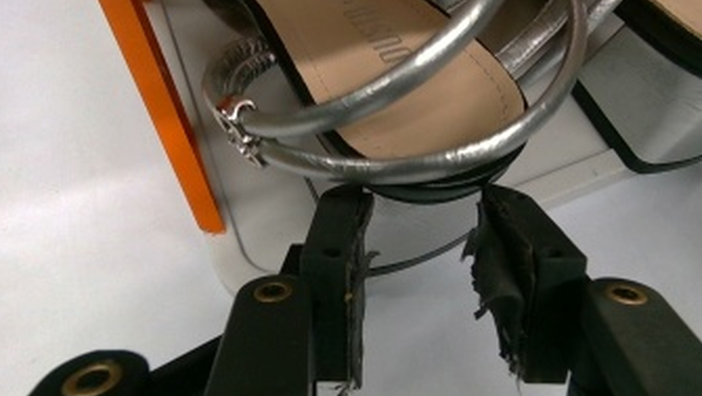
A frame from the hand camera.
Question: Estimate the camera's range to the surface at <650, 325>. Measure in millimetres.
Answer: About 59 millimetres.

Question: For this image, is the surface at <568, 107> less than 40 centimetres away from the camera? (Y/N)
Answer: Y

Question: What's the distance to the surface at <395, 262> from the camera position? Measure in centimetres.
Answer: The depth is 14.6 centimetres.

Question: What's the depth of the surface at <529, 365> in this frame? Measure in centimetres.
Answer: Somewhere near 7.5 centimetres.

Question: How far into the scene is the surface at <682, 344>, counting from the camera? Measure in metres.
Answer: 0.055 metres or so.

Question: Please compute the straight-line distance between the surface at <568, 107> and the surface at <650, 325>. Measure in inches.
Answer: 5.5 inches or so.

